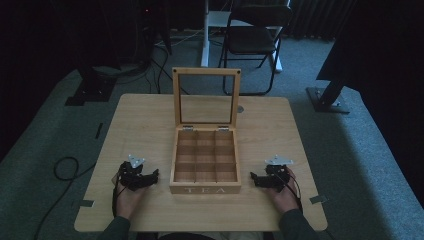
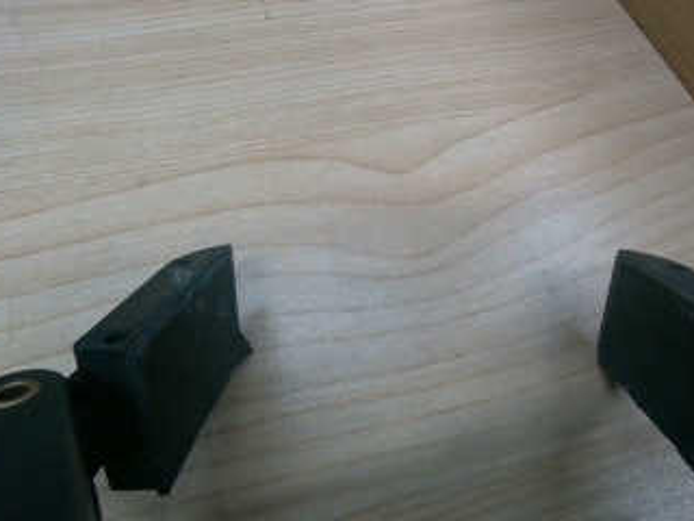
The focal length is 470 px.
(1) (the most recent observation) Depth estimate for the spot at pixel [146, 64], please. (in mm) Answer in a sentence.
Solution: From where the picture was taken, the spot at pixel [146, 64] is about 147 millimeters away.
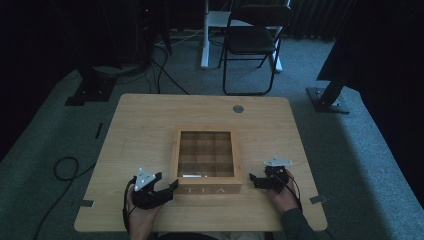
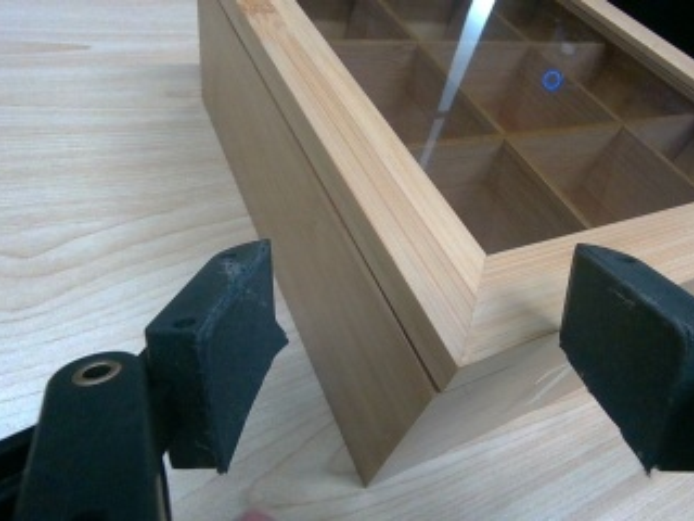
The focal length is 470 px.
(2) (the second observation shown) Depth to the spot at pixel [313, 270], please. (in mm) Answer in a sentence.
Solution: The spot at pixel [313, 270] is at a depth of 112 millimeters.
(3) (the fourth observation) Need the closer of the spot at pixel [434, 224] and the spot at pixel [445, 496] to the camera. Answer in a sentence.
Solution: Comparing how far the spot at pixel [434, 224] and the spot at pixel [445, 496] are from the camera, the nearer is the spot at pixel [434, 224].
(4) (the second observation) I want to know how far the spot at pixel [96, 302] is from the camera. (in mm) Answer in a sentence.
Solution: The spot at pixel [96, 302] appears at a camera distance of 111 millimeters.
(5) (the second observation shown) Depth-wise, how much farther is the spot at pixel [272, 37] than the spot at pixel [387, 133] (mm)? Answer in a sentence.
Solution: The difference in camera distance, the spot at pixel [272, 37] minus the spot at pixel [387, 133], is 20 millimeters.
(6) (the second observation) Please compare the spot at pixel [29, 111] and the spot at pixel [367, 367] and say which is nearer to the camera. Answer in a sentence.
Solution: Measured from the camera, the closer of the spot at pixel [29, 111] and the spot at pixel [367, 367] is the spot at pixel [367, 367].
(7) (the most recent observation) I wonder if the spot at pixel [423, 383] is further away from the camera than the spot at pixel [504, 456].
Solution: No.
